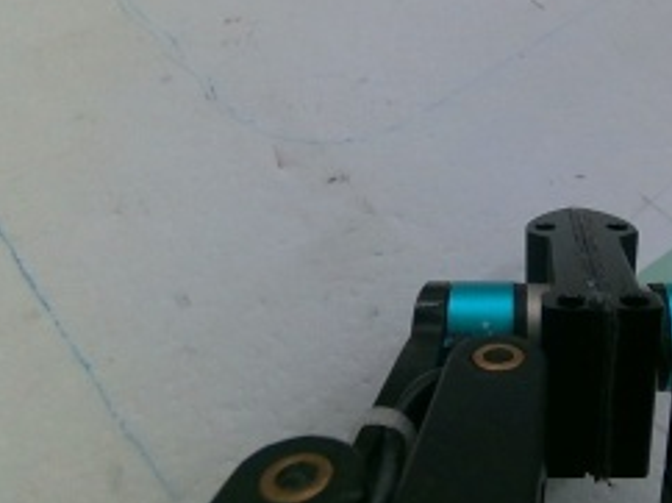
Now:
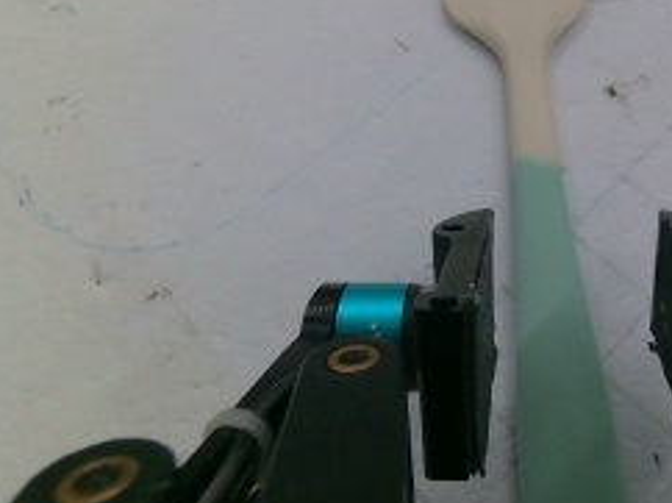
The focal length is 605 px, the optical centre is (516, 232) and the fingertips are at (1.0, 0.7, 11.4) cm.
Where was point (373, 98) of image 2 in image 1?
[516, 43]
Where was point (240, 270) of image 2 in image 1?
[409, 166]
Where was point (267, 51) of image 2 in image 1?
out of view
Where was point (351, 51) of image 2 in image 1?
[493, 4]
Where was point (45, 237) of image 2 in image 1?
[231, 126]
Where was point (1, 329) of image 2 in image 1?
[197, 195]
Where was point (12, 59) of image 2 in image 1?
out of view
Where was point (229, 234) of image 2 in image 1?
[397, 137]
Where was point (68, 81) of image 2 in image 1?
[242, 6]
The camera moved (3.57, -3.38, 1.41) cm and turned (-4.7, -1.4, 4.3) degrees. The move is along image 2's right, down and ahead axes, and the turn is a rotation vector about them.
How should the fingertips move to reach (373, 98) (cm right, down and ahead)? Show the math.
Same point in image 1: (516, 43)
Lens distortion: small
Without the rotation = (516, 43) rotated by (4.7, 1.4, -4.3) degrees = (515, -13)
Disparity in x = 515 - 373 = 142 px
Pixels from centre = 515 - 516 = -1 px
Depth = (focal length * move right - pixels from centre * move ahead) / disparity = (605 * 3.57 - (-1) * 1.41) / 142 = (2159.85 - (-1.41)) / 142 = 2161.26 / 142 = 15.2 cm
Right of the camera = (x - centre x) * depth / focal length = (373 - 516) * 15.2 / 605 = -3.6 cm
Down from the camera = (y - centre y) * depth / focal length = (98 - 232) * 15.2 / 605 = -3.4 cm
Offset = (right, down, depth) - fingertips = (-3.6, -3.4, 15.2) - (1.0, 0.7, 11.4) = (-4.6, -4.1, 3.8) cm
Between the fingers? no
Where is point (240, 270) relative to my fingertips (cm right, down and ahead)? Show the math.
Same point in image 1: (409, 166)
Lens distortion: small
Without the rotation = (409, 166) rotated by (4.7, 1.4, -4.3) degrees = (416, 123)
Disparity in x = 416 - 240 = 176 px
Pixels from centre = 416 - 516 = -100 px
Depth = (focal length * move right - pixels from centre * move ahead) / disparity = (605 * 3.57 - (-100) * 1.41) / 176 = (2159.85 - (-141)) / 176 = 2300.85 / 176 = 13.1 cm
Right of the camera = (x - centre x) * depth / focal length = (240 - 516) * 13.1 / 605 = -6.0 cm
Down from the camera = (y - centre y) * depth / focal length = (270 - 232) * 13.1 / 605 = 0.8 cm
Offset = (right, down, depth) - fingertips = (-6.0, 0.8, 13.1) - (1.0, 0.7, 11.4) = (-7.0, 0.1, 1.7) cm
Between the fingers? no
